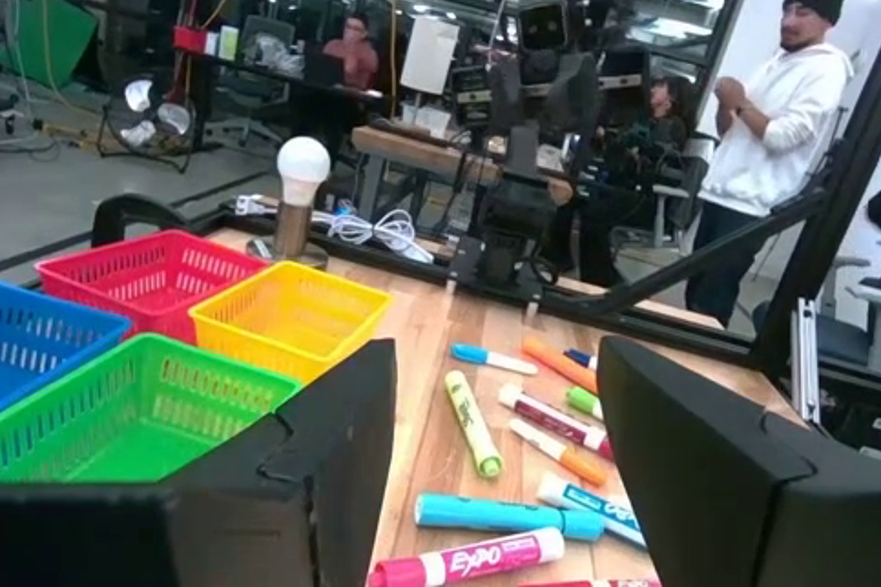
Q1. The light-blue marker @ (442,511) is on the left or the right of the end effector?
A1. Left.

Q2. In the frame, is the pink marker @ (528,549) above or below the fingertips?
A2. In the frame, the pink marker @ (528,549) is below the fingertips.

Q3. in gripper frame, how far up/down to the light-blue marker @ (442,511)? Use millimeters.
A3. Move the gripper 206 millimeters down.

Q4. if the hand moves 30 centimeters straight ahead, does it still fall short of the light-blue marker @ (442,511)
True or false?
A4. false

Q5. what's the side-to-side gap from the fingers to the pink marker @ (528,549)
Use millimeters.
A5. Just about 35 millimeters to the right.

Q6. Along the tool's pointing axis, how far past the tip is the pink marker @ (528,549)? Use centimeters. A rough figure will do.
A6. Close to 17 centimeters.

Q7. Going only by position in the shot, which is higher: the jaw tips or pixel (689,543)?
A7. In the shot, the jaw tips appear higher than pixel (689,543).

